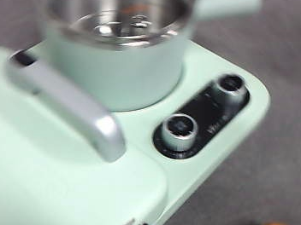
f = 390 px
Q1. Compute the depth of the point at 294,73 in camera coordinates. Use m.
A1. 0.549

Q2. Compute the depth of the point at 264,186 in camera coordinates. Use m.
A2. 0.421

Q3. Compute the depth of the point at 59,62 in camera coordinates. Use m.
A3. 0.386

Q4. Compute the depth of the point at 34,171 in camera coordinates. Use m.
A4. 0.312

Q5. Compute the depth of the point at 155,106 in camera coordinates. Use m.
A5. 0.415

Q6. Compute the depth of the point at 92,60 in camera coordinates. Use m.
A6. 0.358

